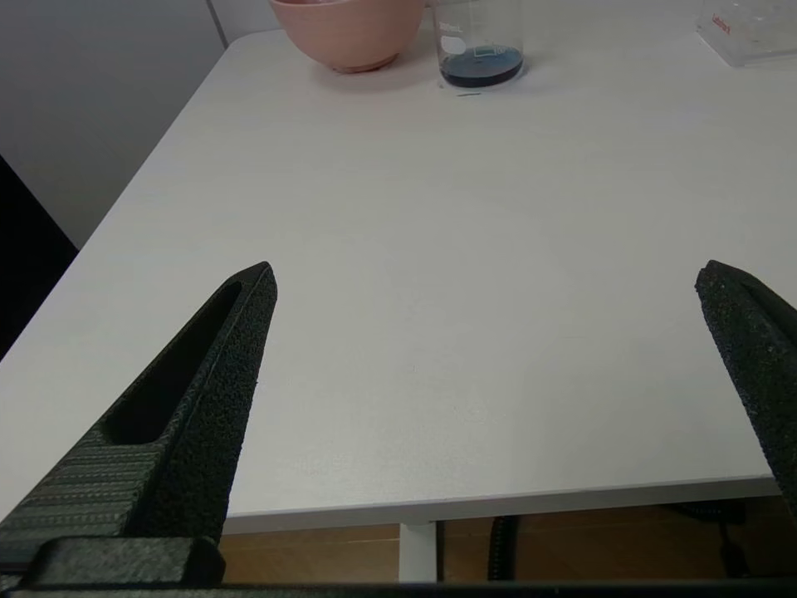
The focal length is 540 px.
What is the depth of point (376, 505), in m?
0.220
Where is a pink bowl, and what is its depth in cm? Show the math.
Position in the image: (350, 34)
Endpoints: (289, 36), (415, 36)
Size in pixels = 415 - 289 = 126 px
Actual size ≈ 11.5 cm
Distance = focal length · actual size / size in pixels = 540 · 11.5 / 126 = 49.3 cm
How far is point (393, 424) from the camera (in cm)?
24.4
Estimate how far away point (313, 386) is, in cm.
26.5
